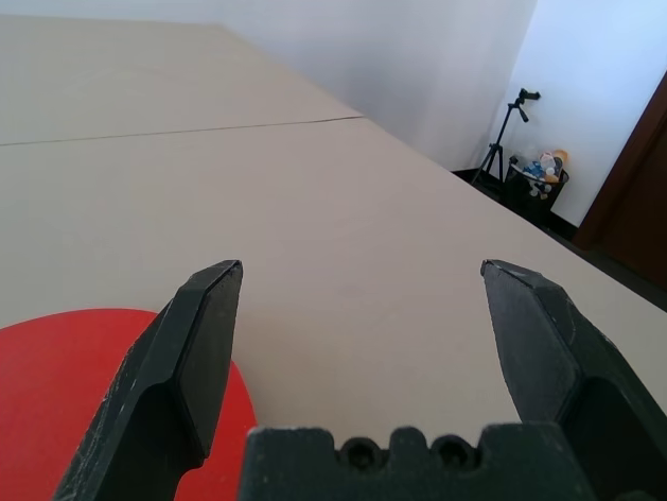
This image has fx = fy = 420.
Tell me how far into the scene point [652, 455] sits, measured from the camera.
6.6 cm.
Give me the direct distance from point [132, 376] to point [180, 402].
1.0 cm.
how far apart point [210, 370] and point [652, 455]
8.2 cm.
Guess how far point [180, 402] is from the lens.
7.7 cm.
